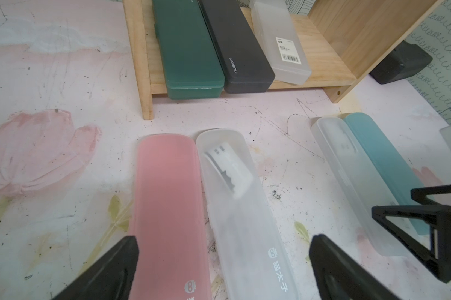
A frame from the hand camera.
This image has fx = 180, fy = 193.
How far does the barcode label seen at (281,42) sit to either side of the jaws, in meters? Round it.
right 0.09 m
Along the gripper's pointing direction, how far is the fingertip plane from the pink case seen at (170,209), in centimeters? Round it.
9 cm
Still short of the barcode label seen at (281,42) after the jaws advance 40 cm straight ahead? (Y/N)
N
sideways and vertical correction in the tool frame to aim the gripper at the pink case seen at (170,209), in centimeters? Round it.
left 6 cm, down 7 cm
